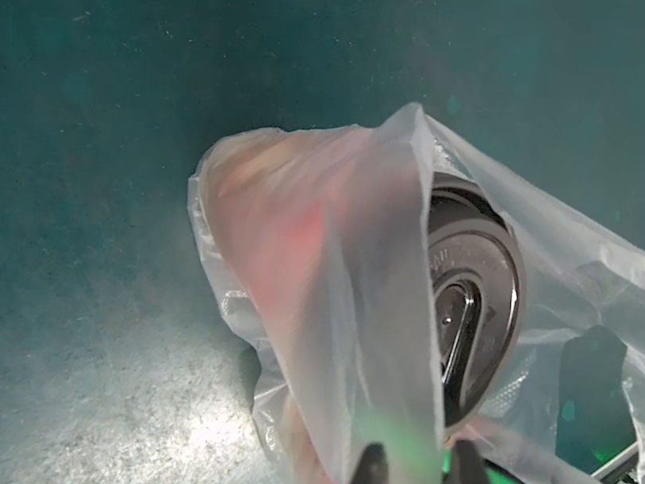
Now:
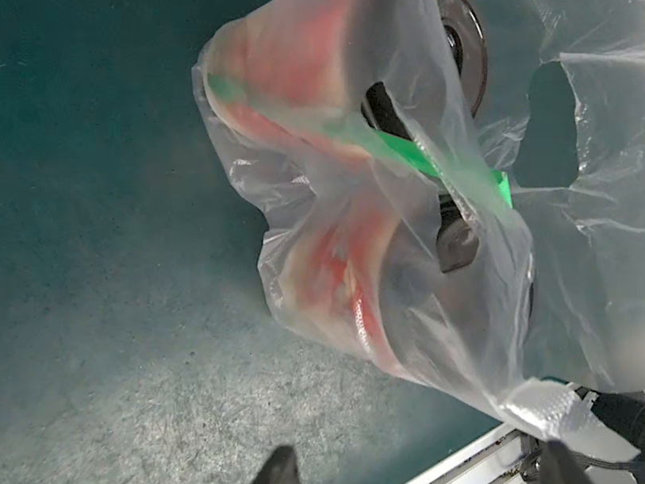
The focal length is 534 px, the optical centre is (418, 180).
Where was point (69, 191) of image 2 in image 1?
[18, 362]
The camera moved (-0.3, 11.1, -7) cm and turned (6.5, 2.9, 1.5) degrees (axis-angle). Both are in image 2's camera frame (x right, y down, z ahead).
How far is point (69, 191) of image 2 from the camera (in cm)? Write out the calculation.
Match in image 1: (18, 362)
Lens distortion: small, but non-square pixels can throw off triangulation
Depth by eye ≈ 30.8 cm
